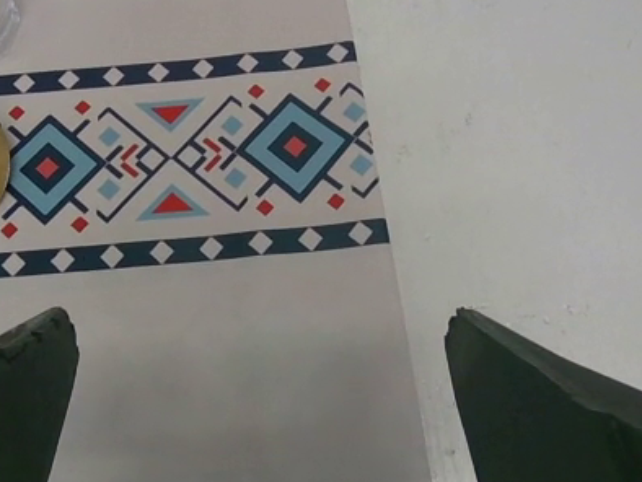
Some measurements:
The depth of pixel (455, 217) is 24.4 centimetres.
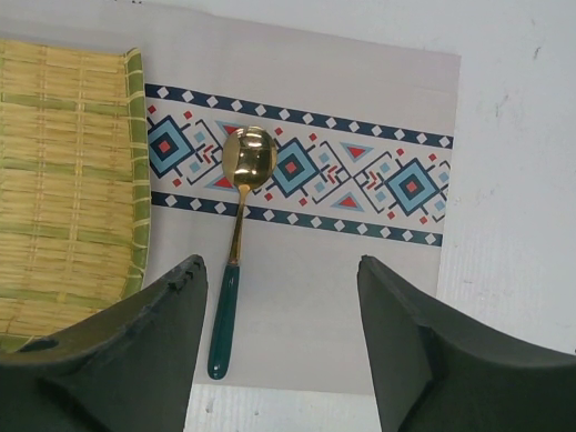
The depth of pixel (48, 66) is 28.8 centimetres.
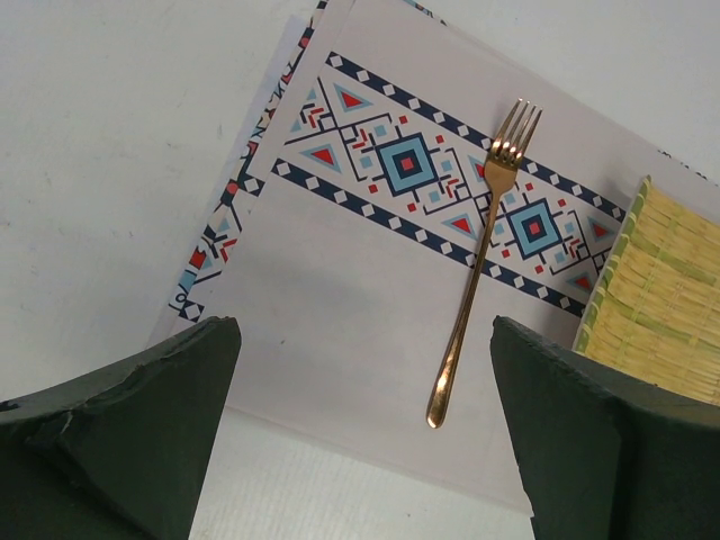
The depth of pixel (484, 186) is 28.9 centimetres.
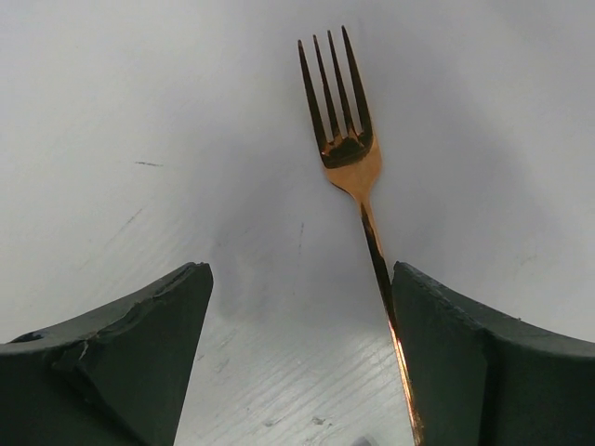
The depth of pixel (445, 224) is 14.8 centimetres.
